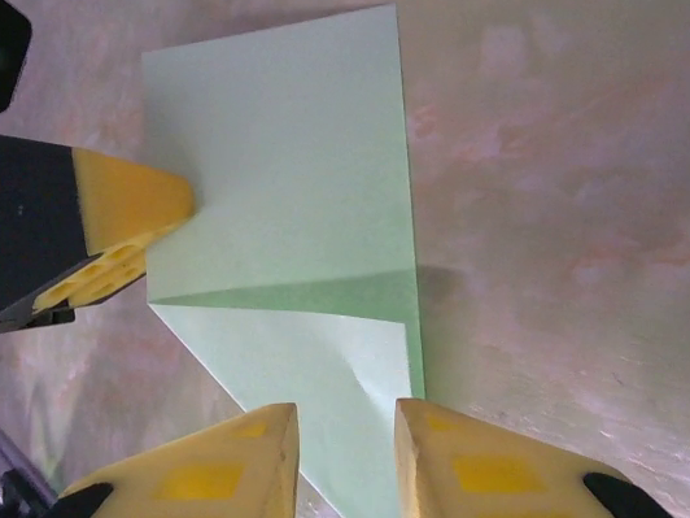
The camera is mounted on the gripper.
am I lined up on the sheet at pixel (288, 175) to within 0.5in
No.
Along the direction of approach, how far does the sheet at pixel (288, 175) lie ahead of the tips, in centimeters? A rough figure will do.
10cm ahead.
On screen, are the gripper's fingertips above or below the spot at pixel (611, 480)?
The gripper's fingertips appear above the spot at pixel (611, 480) in the picture.
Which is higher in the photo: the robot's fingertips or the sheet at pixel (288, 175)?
In the photo, the sheet at pixel (288, 175) appears higher than the robot's fingertips.
